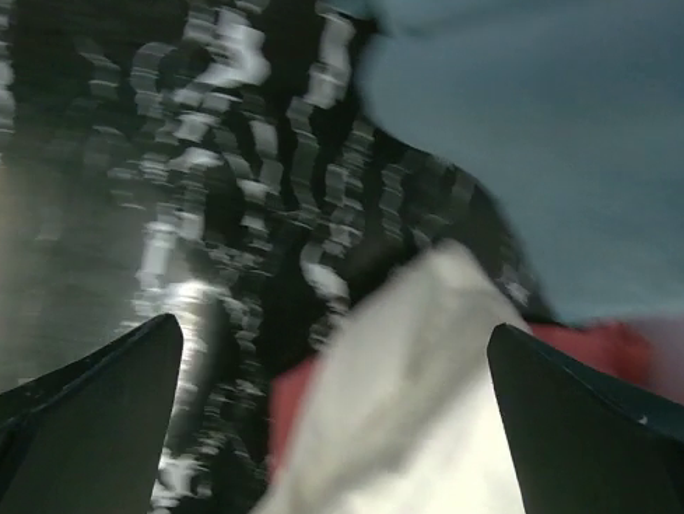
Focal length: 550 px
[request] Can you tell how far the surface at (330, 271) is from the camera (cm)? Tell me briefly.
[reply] 33.7 cm.
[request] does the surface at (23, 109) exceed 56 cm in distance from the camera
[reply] no
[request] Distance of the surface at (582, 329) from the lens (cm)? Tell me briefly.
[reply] About 37.1 cm from the camera.
